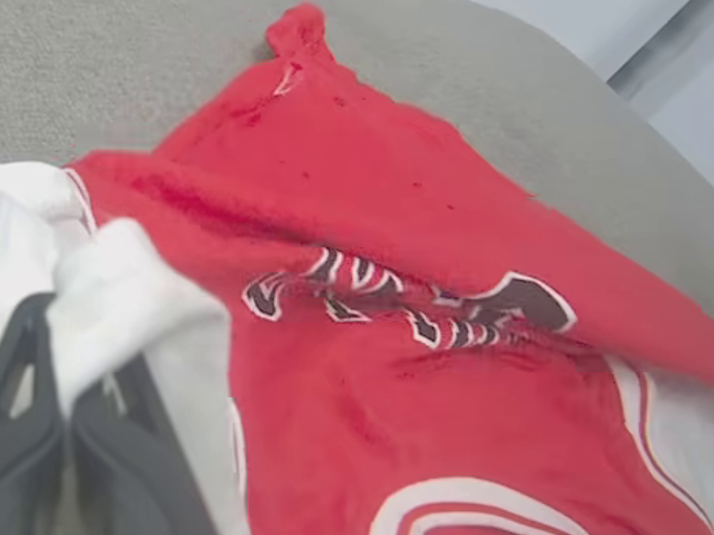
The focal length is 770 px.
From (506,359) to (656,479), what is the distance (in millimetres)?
81

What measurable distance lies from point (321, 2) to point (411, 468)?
33.6cm

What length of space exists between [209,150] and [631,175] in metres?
0.355

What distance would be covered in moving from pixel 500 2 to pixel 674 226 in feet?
1.884

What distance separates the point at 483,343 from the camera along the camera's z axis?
13.86 inches

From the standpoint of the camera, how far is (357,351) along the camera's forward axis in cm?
30.5

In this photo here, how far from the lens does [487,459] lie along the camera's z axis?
318 millimetres

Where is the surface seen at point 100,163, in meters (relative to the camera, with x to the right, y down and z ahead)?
(-0.094, -0.041, 0.280)

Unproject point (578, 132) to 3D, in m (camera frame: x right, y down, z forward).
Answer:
(0.143, -0.093, 0.589)

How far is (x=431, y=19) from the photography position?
0.601 meters

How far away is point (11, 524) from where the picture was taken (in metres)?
0.062

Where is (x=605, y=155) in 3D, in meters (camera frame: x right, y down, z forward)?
(0.158, -0.076, 0.585)

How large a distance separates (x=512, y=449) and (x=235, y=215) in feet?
0.461

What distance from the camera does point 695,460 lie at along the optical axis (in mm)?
403

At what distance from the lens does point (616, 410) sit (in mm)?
385

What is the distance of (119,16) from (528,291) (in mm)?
228

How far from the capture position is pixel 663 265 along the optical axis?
0.514 metres

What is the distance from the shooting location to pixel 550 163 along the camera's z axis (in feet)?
1.726
